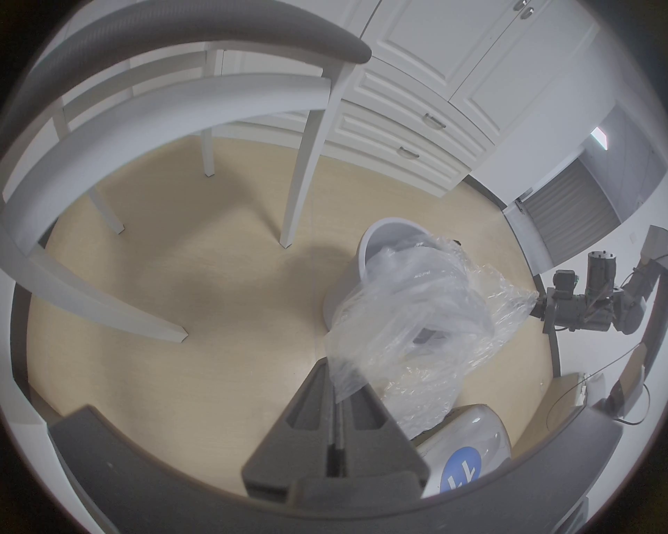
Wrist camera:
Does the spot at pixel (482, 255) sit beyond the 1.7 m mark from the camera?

No.

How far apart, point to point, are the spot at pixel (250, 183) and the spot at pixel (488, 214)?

1.929 m.

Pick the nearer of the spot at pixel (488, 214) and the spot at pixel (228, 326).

The spot at pixel (228, 326).

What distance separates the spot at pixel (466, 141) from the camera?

0.596 m.

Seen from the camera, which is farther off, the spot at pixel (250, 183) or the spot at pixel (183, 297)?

The spot at pixel (250, 183).

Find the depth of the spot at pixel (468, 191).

1.337 m.

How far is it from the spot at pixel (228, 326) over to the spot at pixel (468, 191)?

1.940 m.

